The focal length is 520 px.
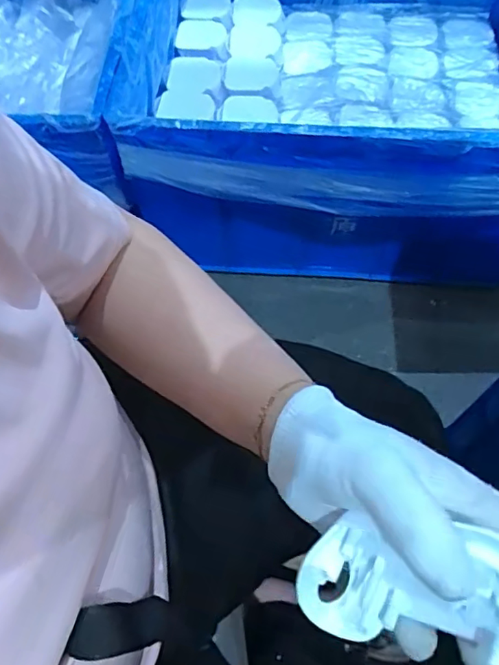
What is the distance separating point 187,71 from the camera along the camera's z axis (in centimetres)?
92.1

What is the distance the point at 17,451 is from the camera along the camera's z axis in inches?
8.94

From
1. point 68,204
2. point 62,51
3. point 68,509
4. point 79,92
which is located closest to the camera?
point 68,509

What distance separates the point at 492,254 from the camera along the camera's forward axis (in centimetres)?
89.3

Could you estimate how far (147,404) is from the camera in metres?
0.421

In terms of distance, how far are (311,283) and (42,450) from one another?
836mm

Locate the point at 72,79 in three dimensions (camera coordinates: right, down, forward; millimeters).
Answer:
(-288, -413, 836)

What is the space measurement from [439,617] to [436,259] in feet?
2.479

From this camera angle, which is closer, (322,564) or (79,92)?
(322,564)

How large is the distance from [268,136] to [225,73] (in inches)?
12.14

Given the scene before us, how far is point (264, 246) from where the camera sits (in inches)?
36.99

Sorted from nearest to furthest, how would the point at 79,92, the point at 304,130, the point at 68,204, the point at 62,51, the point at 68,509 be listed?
the point at 68,509 → the point at 68,204 → the point at 304,130 → the point at 79,92 → the point at 62,51

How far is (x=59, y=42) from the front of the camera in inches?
38.71

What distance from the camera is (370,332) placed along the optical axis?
99.9 cm

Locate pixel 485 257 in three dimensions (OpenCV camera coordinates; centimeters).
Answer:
(41.4, -13.4, 90.3)

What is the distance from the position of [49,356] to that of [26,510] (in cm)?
6.9

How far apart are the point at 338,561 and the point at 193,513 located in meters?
0.214

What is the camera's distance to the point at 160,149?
0.742 m

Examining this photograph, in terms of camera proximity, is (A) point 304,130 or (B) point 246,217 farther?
(B) point 246,217

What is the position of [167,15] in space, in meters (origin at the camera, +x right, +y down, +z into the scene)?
(-0.139, -0.541, 0.867)

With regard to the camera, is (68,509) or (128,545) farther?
(128,545)

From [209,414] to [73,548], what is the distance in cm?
11.3

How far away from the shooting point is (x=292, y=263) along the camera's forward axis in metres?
0.992
